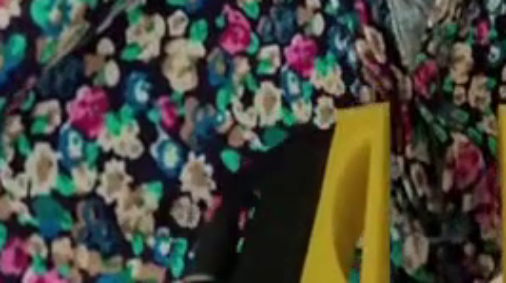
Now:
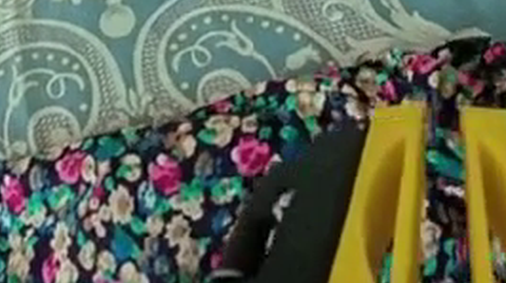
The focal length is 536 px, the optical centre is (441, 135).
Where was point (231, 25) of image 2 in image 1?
out of view
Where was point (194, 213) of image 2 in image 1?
out of view
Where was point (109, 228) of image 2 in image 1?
out of view
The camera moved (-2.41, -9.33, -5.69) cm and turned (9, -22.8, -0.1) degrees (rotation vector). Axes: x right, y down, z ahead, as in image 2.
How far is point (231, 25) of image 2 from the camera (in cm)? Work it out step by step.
Match in image 1: out of view, so can't triangulate
Depth by eye ≈ 30.1 cm
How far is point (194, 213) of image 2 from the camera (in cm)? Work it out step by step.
Match in image 1: out of view, so can't triangulate
Depth by eye ≈ 23.1 cm
